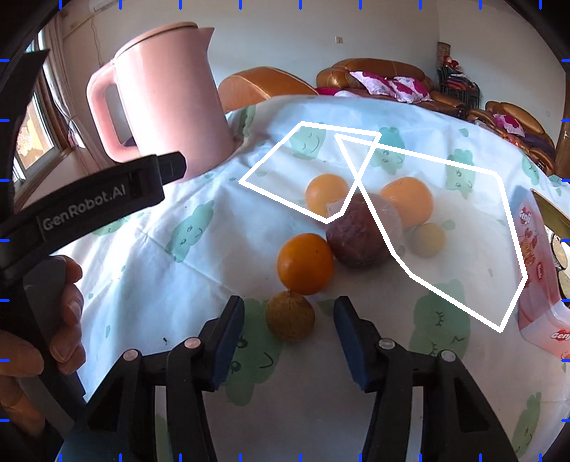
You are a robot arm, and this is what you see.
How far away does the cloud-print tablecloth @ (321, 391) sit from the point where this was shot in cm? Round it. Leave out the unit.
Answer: 9
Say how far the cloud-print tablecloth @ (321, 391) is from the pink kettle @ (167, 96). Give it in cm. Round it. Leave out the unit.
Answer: 31
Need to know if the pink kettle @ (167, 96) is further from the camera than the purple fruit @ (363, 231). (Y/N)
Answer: Y
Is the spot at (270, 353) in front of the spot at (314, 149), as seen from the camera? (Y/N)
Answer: Y
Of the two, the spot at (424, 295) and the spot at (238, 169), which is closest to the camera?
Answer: spot at (424, 295)
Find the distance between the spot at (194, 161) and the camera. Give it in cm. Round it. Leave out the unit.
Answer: 25
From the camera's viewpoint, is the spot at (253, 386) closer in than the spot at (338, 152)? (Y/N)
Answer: Y
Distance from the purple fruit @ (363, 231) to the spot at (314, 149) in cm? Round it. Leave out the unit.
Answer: 17
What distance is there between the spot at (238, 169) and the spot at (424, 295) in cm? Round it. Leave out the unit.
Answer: 22
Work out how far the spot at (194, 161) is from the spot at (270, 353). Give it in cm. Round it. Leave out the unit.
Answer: 24
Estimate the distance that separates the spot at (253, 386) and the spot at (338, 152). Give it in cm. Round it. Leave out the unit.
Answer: 24
